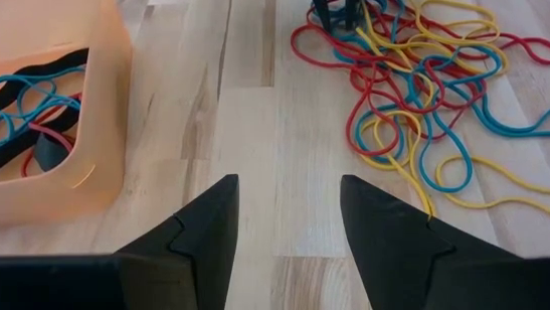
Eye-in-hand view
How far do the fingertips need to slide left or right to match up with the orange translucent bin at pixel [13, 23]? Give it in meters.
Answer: 0.224 m left
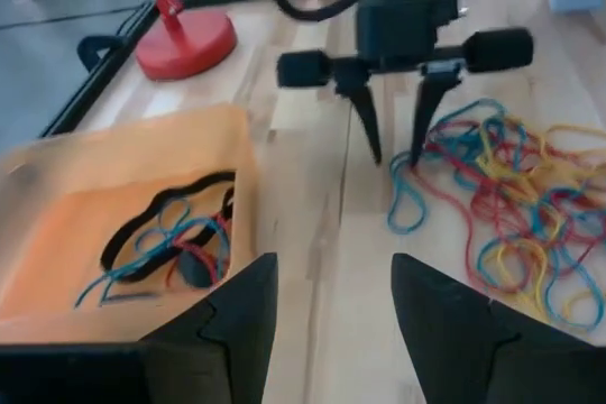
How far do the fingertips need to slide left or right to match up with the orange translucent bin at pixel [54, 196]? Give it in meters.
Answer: 0.278 m left
